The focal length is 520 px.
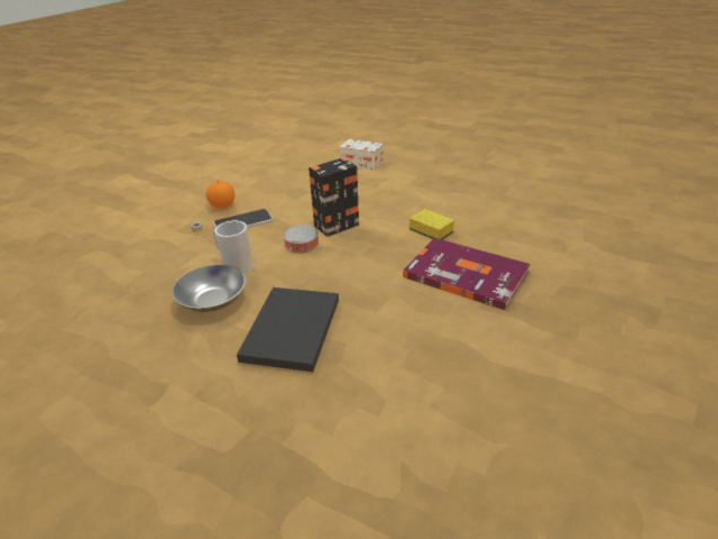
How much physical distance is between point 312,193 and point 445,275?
0.408 meters

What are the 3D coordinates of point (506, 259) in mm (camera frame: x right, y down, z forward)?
(331, -21, 1198)

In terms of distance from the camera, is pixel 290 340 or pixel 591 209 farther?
pixel 591 209

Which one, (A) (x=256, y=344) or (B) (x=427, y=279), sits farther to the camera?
(B) (x=427, y=279)

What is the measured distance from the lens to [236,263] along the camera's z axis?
3.921 feet

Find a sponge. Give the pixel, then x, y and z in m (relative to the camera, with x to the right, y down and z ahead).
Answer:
(431,225), at (0.178, -0.109, 1.304)

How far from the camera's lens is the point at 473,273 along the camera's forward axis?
1.160m

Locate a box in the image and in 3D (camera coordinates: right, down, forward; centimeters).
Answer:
[362,153], at (1.2, -36.5, 165.1)

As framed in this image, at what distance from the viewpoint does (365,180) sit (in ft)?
5.290

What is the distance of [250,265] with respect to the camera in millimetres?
1227

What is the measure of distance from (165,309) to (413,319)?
533 millimetres

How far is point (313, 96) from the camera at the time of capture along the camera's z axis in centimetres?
234.8

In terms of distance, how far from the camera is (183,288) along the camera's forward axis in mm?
1144

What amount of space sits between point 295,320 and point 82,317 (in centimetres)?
47.6

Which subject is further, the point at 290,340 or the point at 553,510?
the point at 290,340

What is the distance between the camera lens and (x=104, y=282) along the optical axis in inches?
47.72

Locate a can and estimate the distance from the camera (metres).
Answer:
[301, 238], 1.276 metres

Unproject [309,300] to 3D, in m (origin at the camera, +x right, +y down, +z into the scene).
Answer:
(-0.105, 0.065, 1.097)

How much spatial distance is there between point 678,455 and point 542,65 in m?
2.219

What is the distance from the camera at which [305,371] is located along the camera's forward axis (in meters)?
0.958
